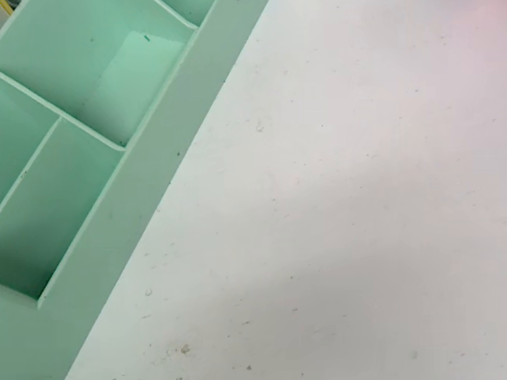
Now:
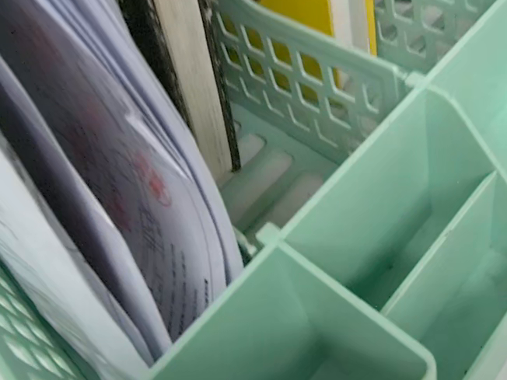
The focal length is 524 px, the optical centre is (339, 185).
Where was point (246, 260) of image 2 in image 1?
out of view
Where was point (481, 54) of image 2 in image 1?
[44, 23]
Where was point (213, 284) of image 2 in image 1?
out of view
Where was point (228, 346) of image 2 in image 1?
out of view
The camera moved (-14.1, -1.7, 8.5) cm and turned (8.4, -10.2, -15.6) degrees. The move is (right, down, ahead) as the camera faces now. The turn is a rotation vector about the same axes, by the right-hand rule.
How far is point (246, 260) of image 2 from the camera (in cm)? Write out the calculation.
In image 1: out of view, so can't triangulate
Depth ≈ 17.0 cm
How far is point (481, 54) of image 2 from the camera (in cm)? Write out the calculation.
In image 1: (44, 23)
Lens distortion: small, but non-square pixels can throw off triangulation
Depth ≈ 22.0 cm
